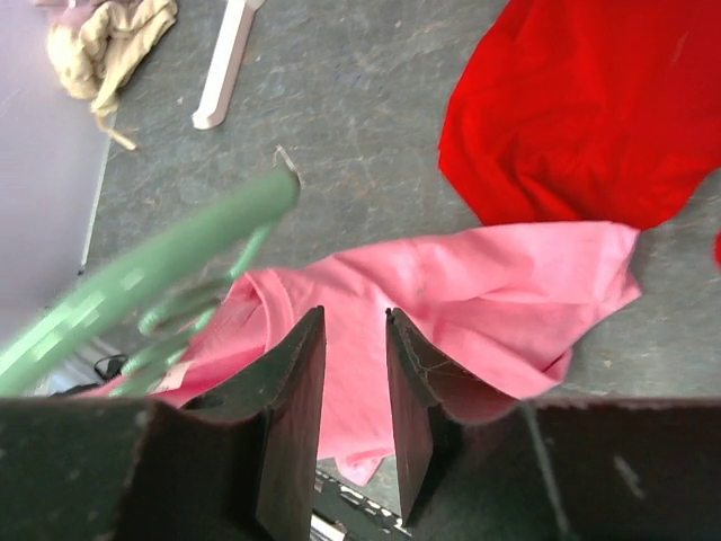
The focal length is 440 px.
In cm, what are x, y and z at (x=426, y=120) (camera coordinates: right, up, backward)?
(6.5, 15.0, -43.4)

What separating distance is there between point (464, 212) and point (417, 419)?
35.6 centimetres

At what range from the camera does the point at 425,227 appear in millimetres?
428

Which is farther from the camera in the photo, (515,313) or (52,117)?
(52,117)

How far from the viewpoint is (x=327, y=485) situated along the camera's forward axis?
0.463 metres

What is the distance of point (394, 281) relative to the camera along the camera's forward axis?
1.089 feet

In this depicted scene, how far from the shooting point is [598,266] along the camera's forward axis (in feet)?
1.058

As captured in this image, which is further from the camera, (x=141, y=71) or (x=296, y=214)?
(x=141, y=71)

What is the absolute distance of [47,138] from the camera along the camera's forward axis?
0.689 meters

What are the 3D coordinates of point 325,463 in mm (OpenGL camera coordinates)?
(-37, -203, -464)

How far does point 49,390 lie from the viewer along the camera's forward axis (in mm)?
693

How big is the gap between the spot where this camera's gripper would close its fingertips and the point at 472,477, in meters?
0.099

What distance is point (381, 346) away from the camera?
1.019ft

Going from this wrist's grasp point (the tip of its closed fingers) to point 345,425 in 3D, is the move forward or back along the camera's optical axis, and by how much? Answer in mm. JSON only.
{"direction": "forward", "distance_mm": 149}

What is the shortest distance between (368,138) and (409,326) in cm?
37.1

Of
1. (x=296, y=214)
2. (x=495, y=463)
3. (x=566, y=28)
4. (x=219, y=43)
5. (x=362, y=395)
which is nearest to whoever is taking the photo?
(x=495, y=463)

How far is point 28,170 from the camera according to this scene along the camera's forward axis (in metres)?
0.679

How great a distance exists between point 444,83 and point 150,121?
44.9 cm

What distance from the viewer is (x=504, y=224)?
384 mm

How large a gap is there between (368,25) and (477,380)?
480mm

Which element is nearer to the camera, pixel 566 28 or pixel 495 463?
pixel 495 463

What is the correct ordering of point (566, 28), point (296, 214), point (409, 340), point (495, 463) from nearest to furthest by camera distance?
point (495, 463) < point (409, 340) < point (566, 28) < point (296, 214)

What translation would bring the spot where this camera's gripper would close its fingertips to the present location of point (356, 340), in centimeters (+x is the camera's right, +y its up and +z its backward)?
(-0.1, -3.2, -16.0)

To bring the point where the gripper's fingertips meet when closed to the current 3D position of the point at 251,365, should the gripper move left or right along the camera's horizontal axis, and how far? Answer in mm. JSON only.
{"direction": "left", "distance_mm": 22}

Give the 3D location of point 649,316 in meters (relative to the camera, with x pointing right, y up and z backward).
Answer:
(0.223, -0.034, -0.336)

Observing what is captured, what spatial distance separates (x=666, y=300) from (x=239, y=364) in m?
0.316

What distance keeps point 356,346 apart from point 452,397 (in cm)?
23.3
